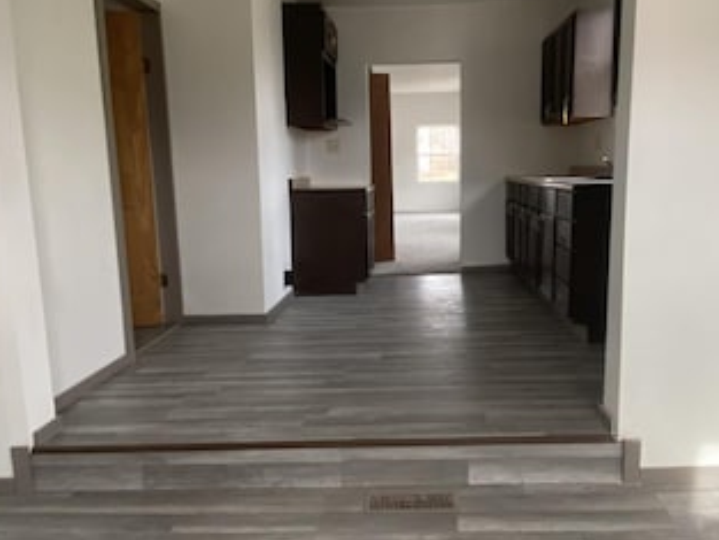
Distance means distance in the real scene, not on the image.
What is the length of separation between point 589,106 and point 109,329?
3514mm

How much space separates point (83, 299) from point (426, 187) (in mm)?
9994

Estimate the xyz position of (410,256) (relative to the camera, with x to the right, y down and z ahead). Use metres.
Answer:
(0.64, -0.18, 6.91)

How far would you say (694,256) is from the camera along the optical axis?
6.94ft

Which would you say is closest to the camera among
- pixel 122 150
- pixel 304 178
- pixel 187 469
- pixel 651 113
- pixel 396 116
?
pixel 651 113

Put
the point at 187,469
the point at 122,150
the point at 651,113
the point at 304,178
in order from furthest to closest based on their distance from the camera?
1. the point at 304,178
2. the point at 122,150
3. the point at 187,469
4. the point at 651,113

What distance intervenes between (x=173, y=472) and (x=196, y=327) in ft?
6.11

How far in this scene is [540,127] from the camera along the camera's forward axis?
216 inches

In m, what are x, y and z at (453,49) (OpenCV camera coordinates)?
(0.92, -2.10, 5.46)

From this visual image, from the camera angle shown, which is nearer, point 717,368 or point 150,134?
point 717,368

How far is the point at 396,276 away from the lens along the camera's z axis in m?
5.64

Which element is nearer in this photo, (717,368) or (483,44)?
(717,368)

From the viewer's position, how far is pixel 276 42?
463 centimetres

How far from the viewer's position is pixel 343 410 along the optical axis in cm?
275

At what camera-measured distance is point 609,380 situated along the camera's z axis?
93.5 inches

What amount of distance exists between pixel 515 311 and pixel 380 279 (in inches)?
63.2

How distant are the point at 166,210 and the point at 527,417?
2.83 metres

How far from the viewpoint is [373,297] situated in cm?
489

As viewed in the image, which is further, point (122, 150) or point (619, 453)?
point (122, 150)

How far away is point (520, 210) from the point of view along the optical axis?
198 inches

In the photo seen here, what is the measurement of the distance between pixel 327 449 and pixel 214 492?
0.48 m

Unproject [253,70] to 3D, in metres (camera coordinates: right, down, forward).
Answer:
(-0.69, -1.36, 4.01)

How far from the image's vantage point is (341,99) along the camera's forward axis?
5.71m
